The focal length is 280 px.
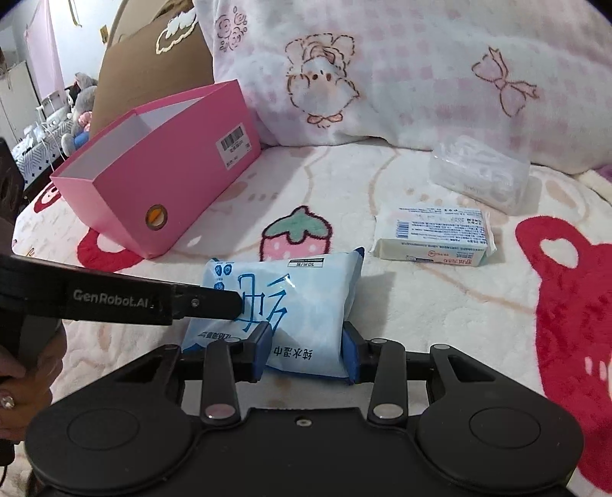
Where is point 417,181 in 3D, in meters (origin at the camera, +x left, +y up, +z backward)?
(-0.106, 0.077, -0.242)

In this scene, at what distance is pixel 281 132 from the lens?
0.333 meters

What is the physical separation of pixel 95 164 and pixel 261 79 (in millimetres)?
326

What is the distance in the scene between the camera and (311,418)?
5.5 cm

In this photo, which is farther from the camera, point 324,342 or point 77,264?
point 77,264

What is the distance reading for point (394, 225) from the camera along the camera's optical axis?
19.2 centimetres

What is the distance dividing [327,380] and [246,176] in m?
0.260

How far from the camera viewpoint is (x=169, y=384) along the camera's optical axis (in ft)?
0.223

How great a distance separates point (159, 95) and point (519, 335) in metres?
0.695

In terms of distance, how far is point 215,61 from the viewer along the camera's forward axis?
1.173 feet

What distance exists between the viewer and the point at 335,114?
291 mm

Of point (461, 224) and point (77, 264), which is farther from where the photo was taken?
point (77, 264)

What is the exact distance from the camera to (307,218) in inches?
9.66

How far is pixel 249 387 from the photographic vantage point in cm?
15.2

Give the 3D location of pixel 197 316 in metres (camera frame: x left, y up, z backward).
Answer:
(0.056, -0.027, -0.143)

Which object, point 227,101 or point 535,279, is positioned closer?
point 535,279

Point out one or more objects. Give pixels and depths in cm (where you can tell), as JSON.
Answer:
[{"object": "clear plastic pack", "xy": [478, 172]}, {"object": "brown cardboard box", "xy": [153, 65], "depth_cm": 45.0}, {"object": "pink box", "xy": [161, 168], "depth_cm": 23.8}, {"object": "pink-checked pillow", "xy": [402, 73], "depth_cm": 24.0}, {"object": "white packet", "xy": [432, 237], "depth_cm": 17.6}]

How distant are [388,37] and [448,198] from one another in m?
0.199
